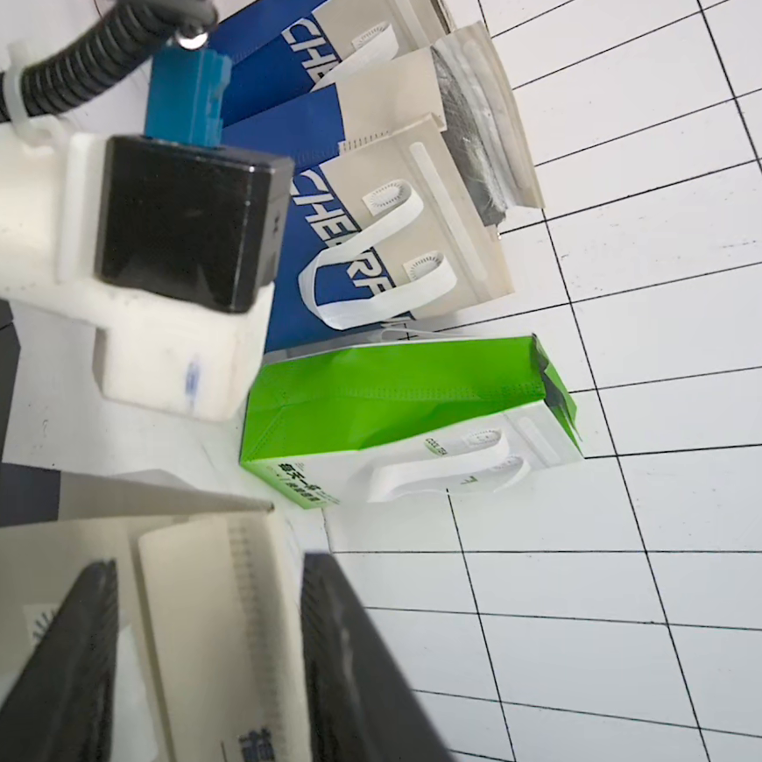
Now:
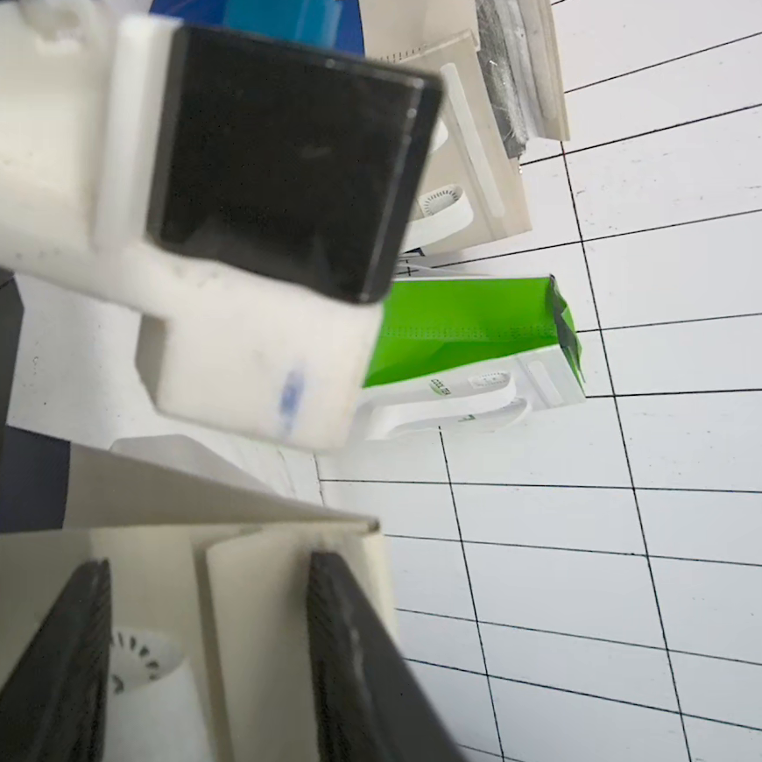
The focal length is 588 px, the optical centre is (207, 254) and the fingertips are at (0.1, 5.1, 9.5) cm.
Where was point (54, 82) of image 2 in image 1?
[36, 175]
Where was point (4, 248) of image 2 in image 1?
out of view
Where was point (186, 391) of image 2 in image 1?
[120, 380]
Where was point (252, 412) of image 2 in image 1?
[166, 394]
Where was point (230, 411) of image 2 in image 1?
[152, 393]
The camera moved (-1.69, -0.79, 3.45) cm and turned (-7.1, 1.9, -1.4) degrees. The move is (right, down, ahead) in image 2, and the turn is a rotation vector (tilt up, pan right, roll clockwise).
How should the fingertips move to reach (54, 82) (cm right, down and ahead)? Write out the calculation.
Match in image 1: (36, 175)
Lens distortion: small
With the camera's turn undone = (36, 175) rotated by (7.1, -1.9, 1.4) degrees = (13, 93)
Shift in x = 13 - 54 = -41 px
Pixels from centre = 13 - 207 = -194 px
Depth = (focal length * move right - pixels from centre * move ahead) / shift = (588 * (-1.69) - (-194) * 3.45) / (-41) = (-993.72 - (-669.3)) / (-41) = -324.42 / (-41) = 7.9 cm
Right of the camera = (x - centre x) * depth / focal length = (54 - 207) * 7.9 / 588 = -2.1 cm
Down from the camera = (y - centre y) * depth / focal length = (82 - 254) * 7.9 / 588 = -2.3 cm
Offset = (right, down, depth) - fingertips = (-2.1, -2.3, 7.9) - (0.1, 5.1, 9.5) = (-2.2, -7.4, -1.6) cm
Is that point where the fingertips would close? no
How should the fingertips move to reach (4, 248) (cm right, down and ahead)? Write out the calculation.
Match in image 1: out of view, so can't triangulate
Estimated depth ~ 7.8 cm
Right of the camera = (x - centre x) * depth / focal length = (4 - 207) * 7.8 / 588 = -2.7 cm
Down from the camera = (y - centre y) * depth / focal length = (248 - 254) * 7.8 / 588 = -0.1 cm
Offset = (right, down, depth) - fingertips = (-2.7, -0.1, 7.8) - (0.1, 5.1, 9.5) = (-2.8, -5.2, -1.7) cm
Is that point where the fingertips would close? no
